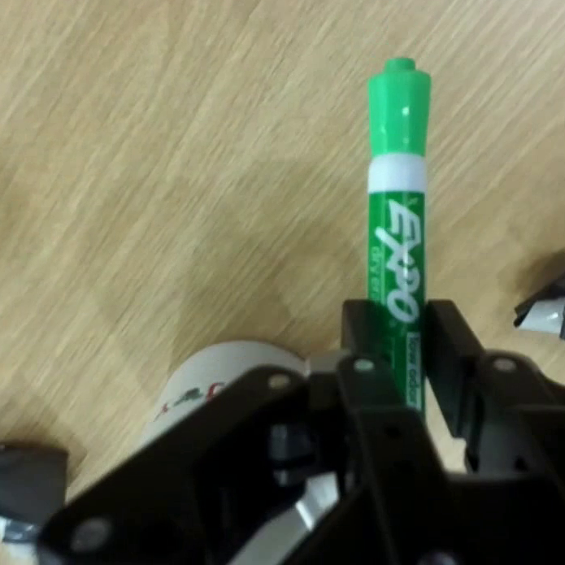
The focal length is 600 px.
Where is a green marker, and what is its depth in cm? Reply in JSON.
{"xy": [398, 88], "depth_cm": 16.3}
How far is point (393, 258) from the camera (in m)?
0.162
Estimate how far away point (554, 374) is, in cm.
32.2
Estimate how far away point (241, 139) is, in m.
0.285
